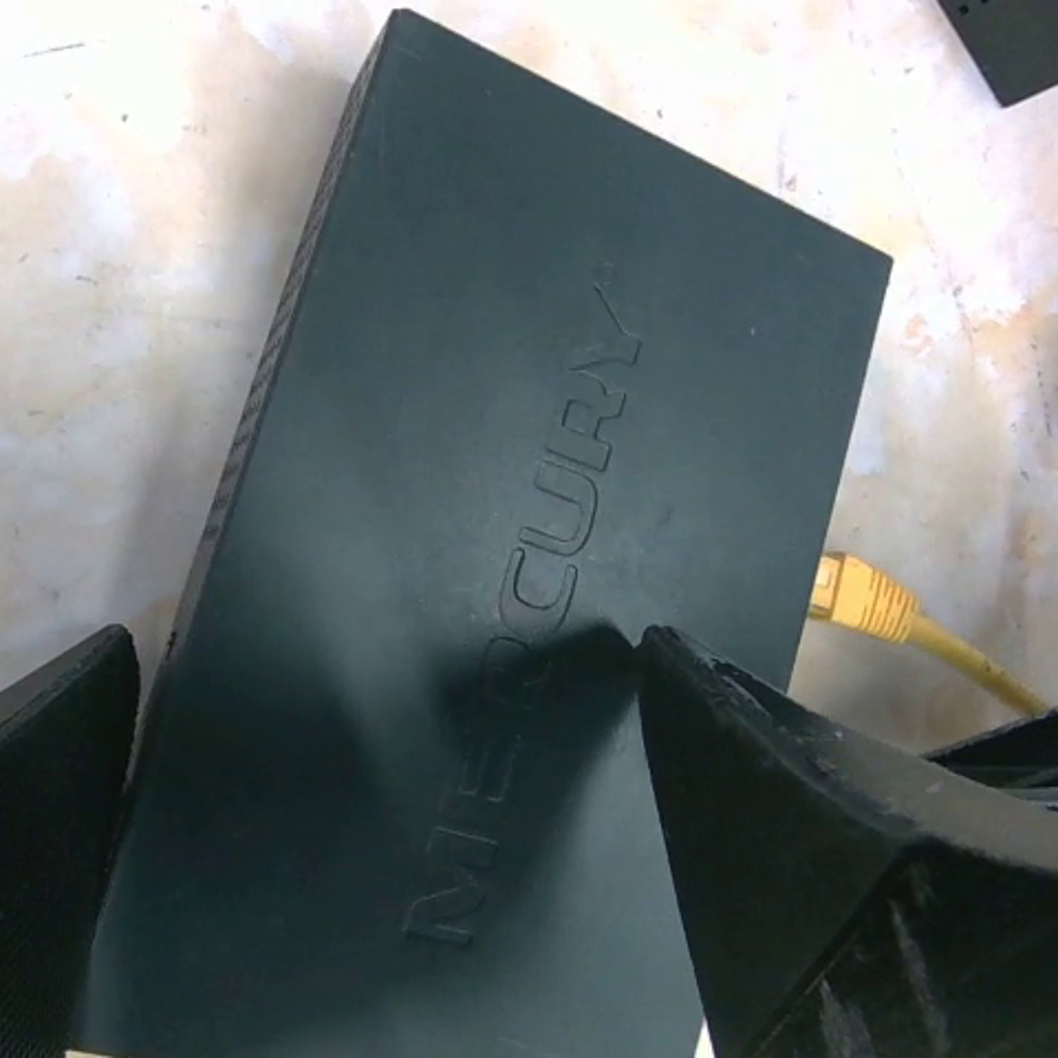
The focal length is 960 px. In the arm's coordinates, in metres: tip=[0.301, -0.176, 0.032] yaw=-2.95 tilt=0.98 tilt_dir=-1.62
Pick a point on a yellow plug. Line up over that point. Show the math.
Yellow plug: at (865, 600)
Going straight down, the gripper lands at: (390, 653)
Offset right in the image ≈ 0.094 m
Offset up in the image ≈ 0.008 m
Image right, in the arm's axes = (cos(yaw), sin(yaw)) = (cos(-2.95), sin(-2.95)) = (-0.982, -0.190)
Image up, in the arm's axes = (-sin(yaw), cos(yaw)) = (0.190, -0.982)
Move = offset right × image right + offset up × image up = 0.094 × (-0.982, -0.190) + 0.008 × (0.190, -0.982) = (-0.091, -0.026) m
Target = tip + move = (0.301, -0.176) + (-0.091, -0.026) = (0.210, -0.202) m
Length of the move = √((-0.091)² + (-0.026)²) = 0.095 m
Lined up to begin with (within 0.02 m)? 0.095 ≥ 0.02, so no
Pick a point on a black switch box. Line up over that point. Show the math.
Black switch box: at (534, 472)
Going straight down, the gripper lands at: (390, 653)
Offset right in the image ≈ 0.018 m
Offset up in the image ≈ 0.028 m
Image right, in the arm's axes = (cos(yaw), sin(yaw)) = (cos(-2.95), sin(-2.95)) = (-0.982, -0.190)
Image up, in the arm's axes = (-sin(yaw), cos(yaw)) = (0.190, -0.982)
Move = offset right × image right + offset up × image up = 0.018 × (-0.982, -0.190) + 0.028 × (0.190, -0.982) = (-0.012, -0.031) m
Target = tip + move = (0.301, -0.176) + (-0.012, -0.031) = (0.289, -0.207) m
Length of the move = √((-0.012)² + (-0.031)²) = 0.033 m
Lined up to begin with (within 0.02 m)? 0.033 ≥ 0.02, so no
